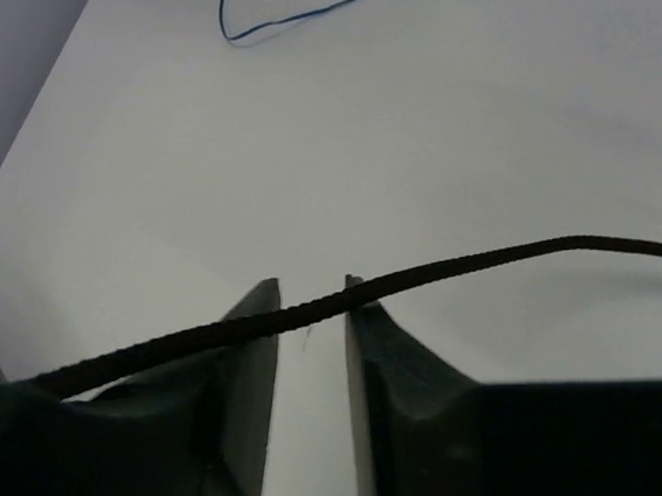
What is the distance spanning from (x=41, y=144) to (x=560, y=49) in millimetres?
465

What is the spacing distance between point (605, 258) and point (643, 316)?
0.085 ft

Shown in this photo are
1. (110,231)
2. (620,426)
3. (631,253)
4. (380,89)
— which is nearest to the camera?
(620,426)

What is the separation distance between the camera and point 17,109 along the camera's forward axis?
1.932ft

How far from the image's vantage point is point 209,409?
7.3 cm

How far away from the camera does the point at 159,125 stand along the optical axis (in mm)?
408

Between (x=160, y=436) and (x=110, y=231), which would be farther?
(x=110, y=231)

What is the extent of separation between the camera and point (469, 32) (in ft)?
0.90

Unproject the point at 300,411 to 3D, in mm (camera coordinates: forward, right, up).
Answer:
(280, -16, -83)

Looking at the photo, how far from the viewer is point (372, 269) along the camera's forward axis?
0.901ft

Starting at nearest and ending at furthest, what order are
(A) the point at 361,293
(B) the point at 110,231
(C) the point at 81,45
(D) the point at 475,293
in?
(A) the point at 361,293 < (D) the point at 475,293 < (B) the point at 110,231 < (C) the point at 81,45

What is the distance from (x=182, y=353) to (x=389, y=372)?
0.117 ft

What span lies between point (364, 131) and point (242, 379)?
0.22 metres

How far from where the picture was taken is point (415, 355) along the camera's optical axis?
9.2 cm

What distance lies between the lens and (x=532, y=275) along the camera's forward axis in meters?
0.23

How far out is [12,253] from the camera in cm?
48.7

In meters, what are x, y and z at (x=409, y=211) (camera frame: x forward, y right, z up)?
(0.270, 0.039, 0.019)

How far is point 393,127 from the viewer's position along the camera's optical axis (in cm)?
28.7

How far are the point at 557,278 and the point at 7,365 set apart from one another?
433mm

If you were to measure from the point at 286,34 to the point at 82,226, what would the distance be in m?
0.23

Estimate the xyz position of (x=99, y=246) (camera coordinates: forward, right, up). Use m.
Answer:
(0.414, -0.178, 0.001)

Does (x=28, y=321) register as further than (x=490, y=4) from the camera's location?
Yes

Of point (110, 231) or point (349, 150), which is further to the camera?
point (110, 231)
